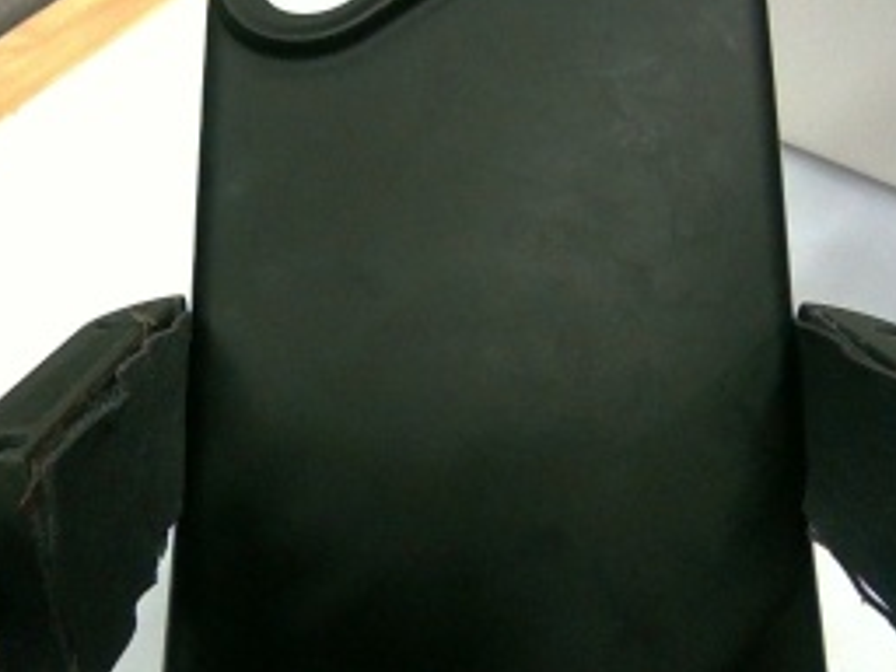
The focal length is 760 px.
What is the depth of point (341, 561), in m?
0.091
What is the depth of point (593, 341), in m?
0.092
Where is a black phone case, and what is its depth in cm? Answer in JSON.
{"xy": [491, 547], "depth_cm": 9.0}
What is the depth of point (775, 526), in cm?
8.8
